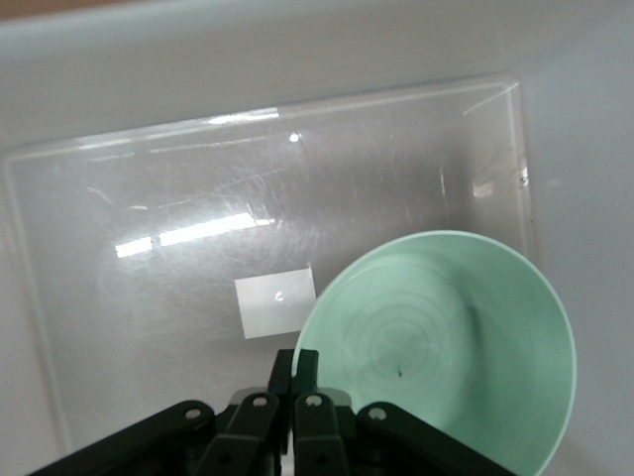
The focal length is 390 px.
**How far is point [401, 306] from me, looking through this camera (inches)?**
7.8 in

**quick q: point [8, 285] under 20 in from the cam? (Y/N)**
Y

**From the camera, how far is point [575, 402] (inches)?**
8.6 in

